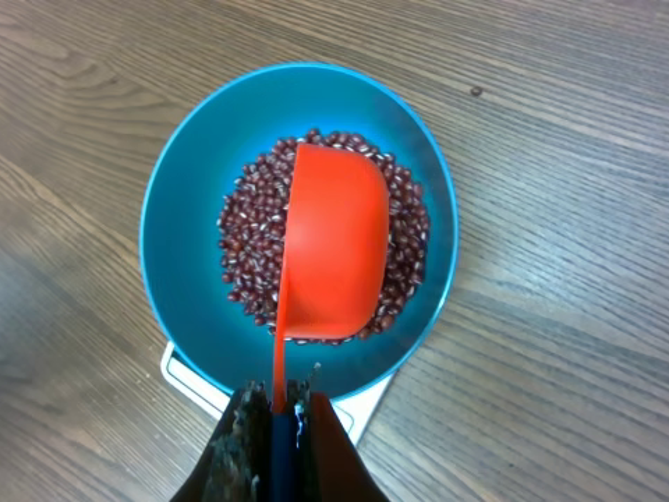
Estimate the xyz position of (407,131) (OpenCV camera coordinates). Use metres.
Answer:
(0.035, -0.057, 0.221)

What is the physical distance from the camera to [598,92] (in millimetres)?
277

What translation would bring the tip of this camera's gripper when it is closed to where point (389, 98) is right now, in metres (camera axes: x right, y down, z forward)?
(0.033, -0.103, 0.111)

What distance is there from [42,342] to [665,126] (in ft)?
1.610

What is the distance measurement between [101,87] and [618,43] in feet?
1.281

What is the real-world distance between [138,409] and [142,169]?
0.198 metres

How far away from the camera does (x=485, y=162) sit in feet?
0.957

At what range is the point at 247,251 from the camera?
275mm

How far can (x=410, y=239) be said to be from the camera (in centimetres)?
25.0

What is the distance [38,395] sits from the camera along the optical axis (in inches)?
15.24

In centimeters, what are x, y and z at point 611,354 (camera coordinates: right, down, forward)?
(15.5, 5.8, 26.7)

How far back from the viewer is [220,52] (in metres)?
0.352

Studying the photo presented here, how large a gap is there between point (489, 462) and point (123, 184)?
0.342 m

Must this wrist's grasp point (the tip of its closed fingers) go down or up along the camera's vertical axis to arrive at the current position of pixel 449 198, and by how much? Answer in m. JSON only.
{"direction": "up", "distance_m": 0.056}

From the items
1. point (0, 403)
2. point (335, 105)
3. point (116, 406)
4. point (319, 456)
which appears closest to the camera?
point (319, 456)

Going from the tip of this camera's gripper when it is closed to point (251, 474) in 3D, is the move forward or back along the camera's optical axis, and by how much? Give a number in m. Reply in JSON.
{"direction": "back", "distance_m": 0.032}

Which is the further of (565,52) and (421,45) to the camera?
(421,45)

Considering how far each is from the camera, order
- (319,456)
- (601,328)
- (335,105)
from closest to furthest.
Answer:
(319,456) → (335,105) → (601,328)

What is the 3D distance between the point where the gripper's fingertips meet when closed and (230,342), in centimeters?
17.2

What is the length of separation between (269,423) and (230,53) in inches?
13.26

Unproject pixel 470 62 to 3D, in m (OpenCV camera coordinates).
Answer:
(0.087, -0.122, 0.298)

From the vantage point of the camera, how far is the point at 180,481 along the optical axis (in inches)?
13.41

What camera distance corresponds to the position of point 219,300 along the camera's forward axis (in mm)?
272

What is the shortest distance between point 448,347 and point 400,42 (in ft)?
0.675

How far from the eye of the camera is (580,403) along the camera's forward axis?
270mm

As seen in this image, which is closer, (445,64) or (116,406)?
(445,64)

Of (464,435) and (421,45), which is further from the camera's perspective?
(421,45)
